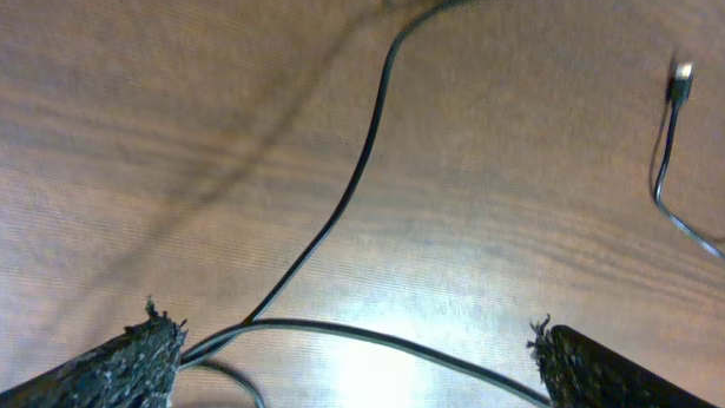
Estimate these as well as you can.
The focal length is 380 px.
(1) How much distance separates the camera from point (200, 300), in cm?
Solution: 19 cm.
(2) Point (584, 361) or point (440, 397): which one is farther away from the camera?
Solution: Point (440, 397).
(3) How far is point (147, 374) from me, looking through this camera, in cm?
Solution: 8 cm.
(4) is point (436, 24) nearer to camera compared to point (717, 275)
Solution: Yes.
(5) How far off is point (397, 386) from whoever took this picture, in cm?
Solution: 25 cm.
(6) what is distance between point (584, 361) and point (200, 300)
Give it in cm.
Solution: 17 cm.
